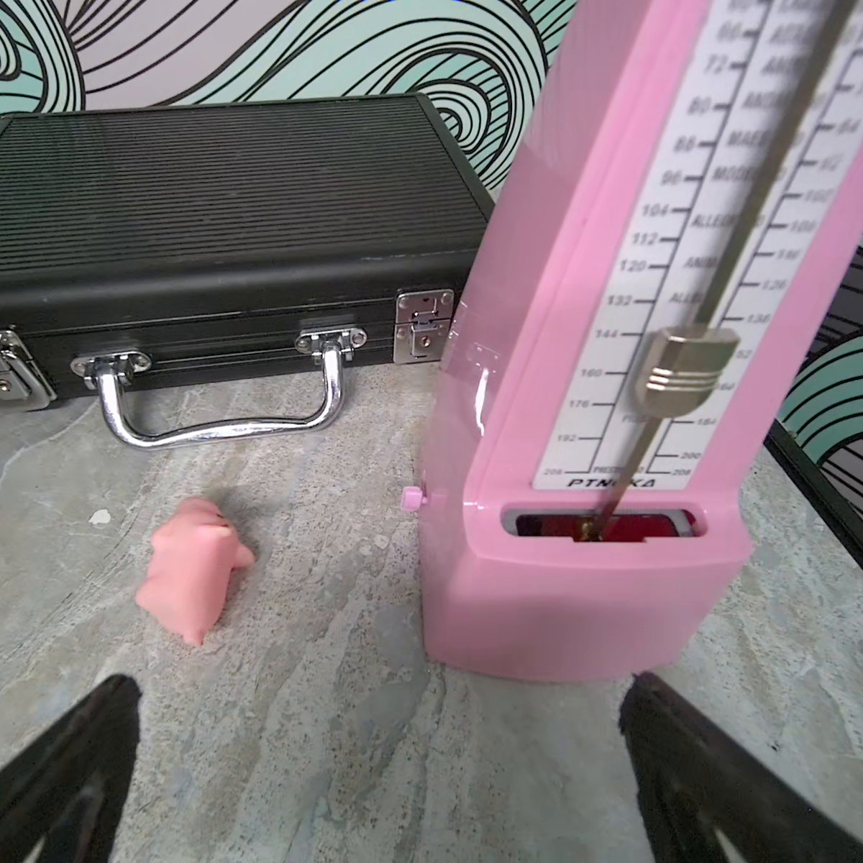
How far is the pink metronome near <723, 121> beyond where the jaws currently end, along the gripper axis?

About 4.0 centimetres.

In its own camera frame, must the tool tip rise or drop to point straight at the pink metronome near <723, 121>?

Up from the camera's view.

Would you say the pink metronome near <723, 121> is left or right of the gripper?

Right, that's it.

